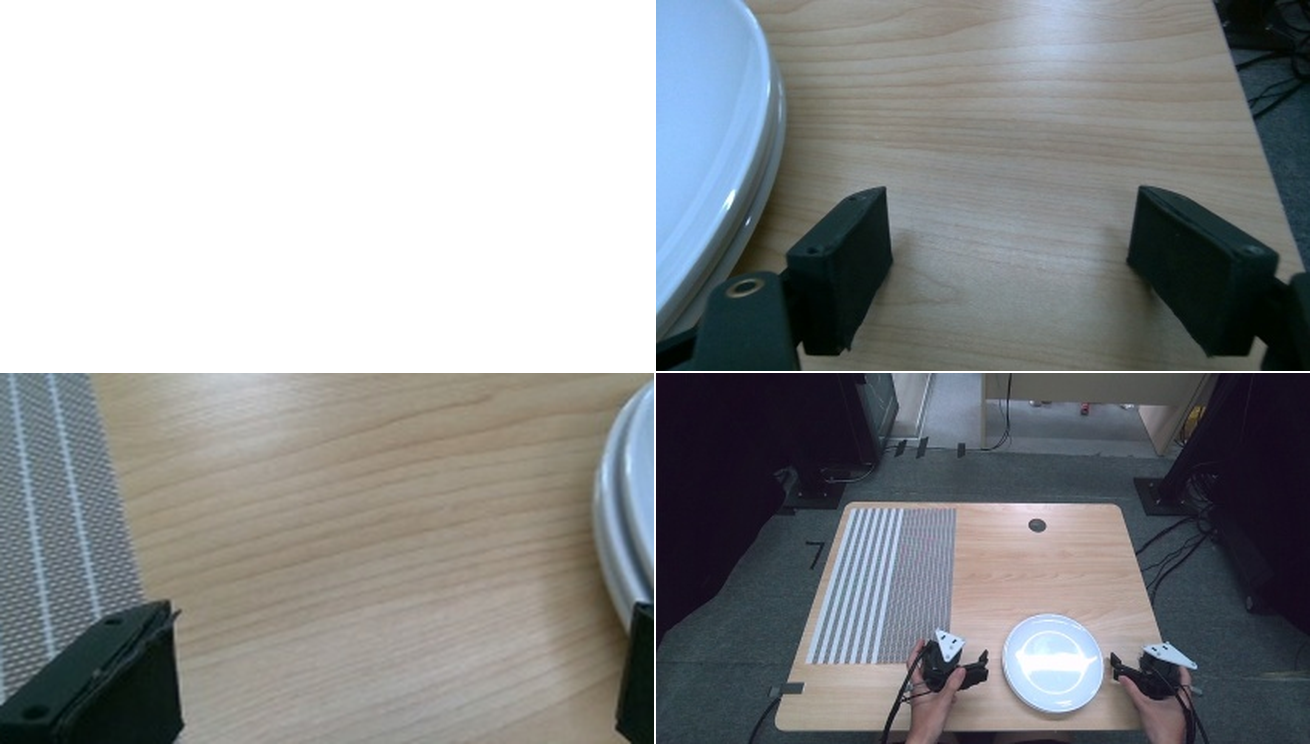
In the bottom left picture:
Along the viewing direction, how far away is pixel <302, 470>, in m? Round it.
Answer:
Close to 0.19m.
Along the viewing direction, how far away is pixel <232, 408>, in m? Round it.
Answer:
Close to 0.20m.
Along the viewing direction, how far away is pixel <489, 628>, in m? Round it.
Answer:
Close to 0.16m.
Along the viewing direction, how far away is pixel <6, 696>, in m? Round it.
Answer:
Close to 0.14m.
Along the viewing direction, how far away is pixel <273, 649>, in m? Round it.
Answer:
Close to 0.15m.
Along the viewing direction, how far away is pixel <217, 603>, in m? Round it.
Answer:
Close to 0.16m.
